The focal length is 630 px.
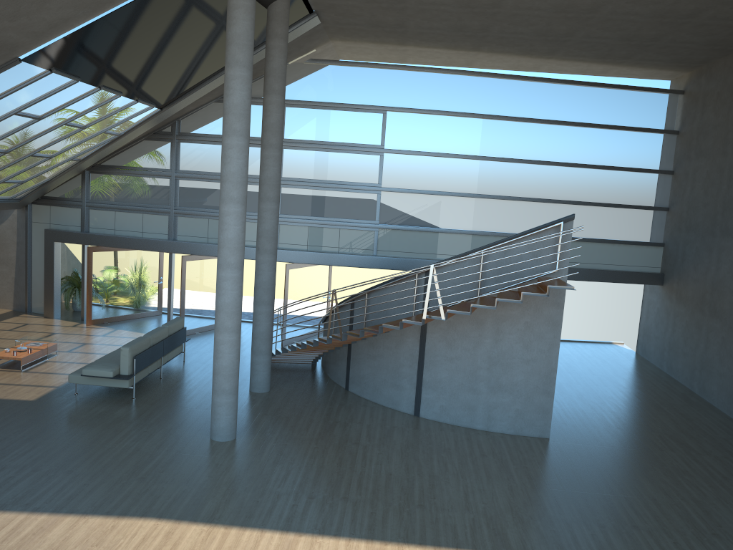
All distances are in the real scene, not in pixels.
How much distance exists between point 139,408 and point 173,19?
20.2 ft

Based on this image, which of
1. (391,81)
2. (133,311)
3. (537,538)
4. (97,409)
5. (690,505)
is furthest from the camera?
(133,311)

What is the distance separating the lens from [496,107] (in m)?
15.0

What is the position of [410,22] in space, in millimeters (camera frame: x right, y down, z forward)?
(867, -4968, 12498)

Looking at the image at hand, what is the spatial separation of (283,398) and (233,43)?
6027mm

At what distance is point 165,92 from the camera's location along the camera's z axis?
12.8 m

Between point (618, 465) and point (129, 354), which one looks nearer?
point (618, 465)

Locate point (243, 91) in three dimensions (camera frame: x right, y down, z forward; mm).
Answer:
(-1686, -2507, 8668)

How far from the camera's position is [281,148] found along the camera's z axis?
1115 cm

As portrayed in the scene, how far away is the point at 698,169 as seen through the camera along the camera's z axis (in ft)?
46.7

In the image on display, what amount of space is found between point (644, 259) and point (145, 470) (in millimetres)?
12781

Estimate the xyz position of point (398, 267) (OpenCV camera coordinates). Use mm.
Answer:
(754, -178, 15019)

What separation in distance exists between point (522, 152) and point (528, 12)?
4349mm

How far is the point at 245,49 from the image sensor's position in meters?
8.61

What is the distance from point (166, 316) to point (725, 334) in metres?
13.5

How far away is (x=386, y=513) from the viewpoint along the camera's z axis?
753 centimetres

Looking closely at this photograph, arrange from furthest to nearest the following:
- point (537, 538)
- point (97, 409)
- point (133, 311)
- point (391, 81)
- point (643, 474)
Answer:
point (133, 311) > point (391, 81) > point (97, 409) > point (643, 474) > point (537, 538)

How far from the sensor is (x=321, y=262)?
590 inches

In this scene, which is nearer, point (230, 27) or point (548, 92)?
point (230, 27)

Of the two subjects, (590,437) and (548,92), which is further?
(548,92)

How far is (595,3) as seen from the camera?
34.7ft

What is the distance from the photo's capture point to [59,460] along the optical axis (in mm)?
8295

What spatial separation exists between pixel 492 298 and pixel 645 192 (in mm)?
8096
